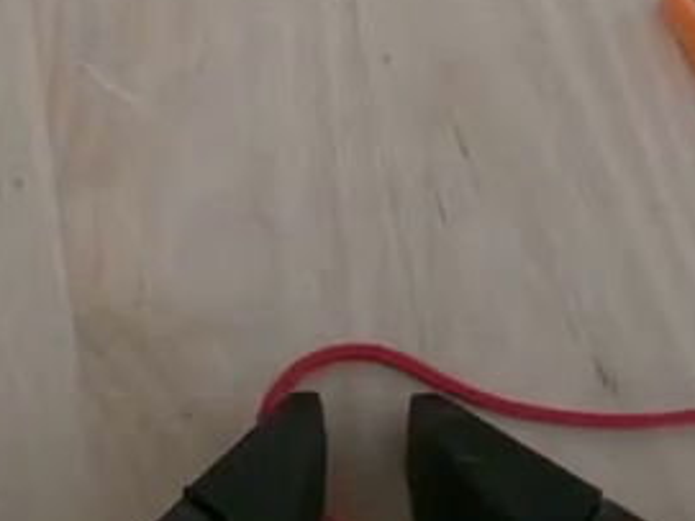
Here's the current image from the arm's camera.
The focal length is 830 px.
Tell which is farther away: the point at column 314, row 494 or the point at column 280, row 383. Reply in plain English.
The point at column 280, row 383, it's more distant.
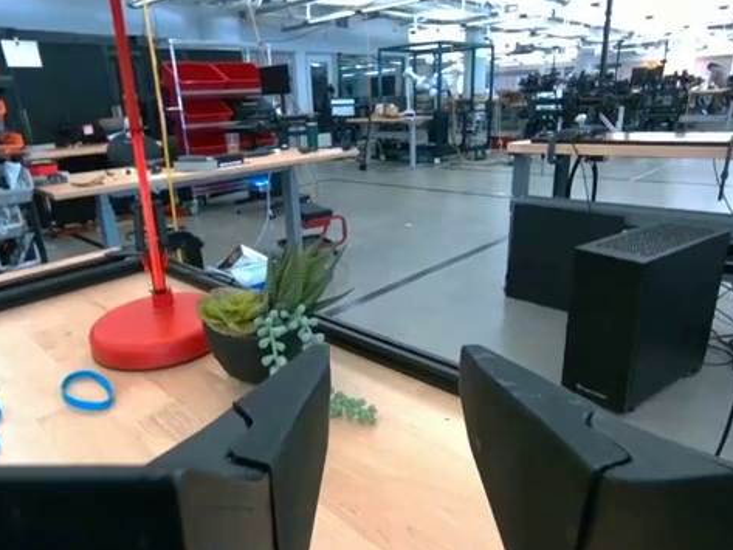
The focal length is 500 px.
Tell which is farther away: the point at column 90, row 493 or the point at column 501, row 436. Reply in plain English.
The point at column 501, row 436, it's more distant.
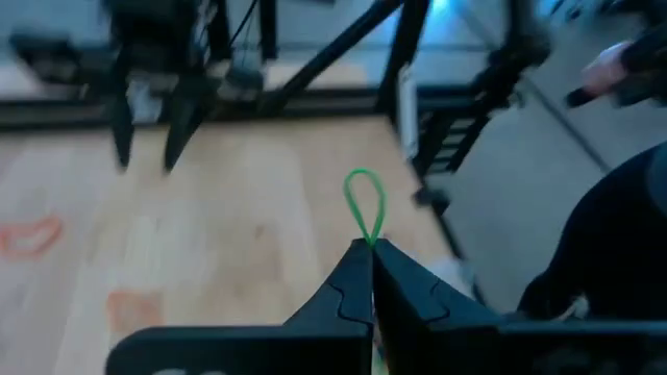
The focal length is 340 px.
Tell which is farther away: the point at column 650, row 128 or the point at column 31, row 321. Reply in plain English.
The point at column 650, row 128, it's more distant.
